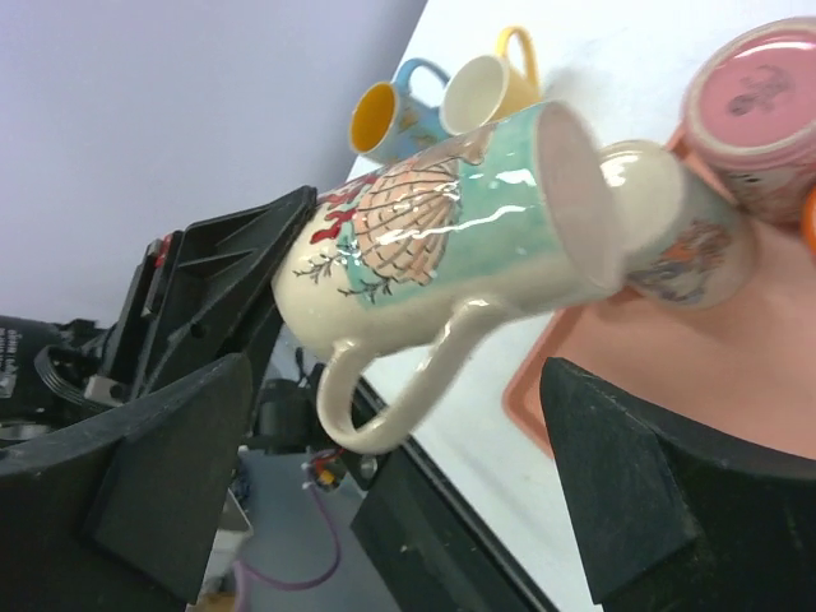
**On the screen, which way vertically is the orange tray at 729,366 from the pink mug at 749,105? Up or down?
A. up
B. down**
B

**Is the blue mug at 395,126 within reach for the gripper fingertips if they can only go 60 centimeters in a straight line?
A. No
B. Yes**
B

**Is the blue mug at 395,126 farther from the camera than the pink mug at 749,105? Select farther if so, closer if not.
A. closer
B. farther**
B

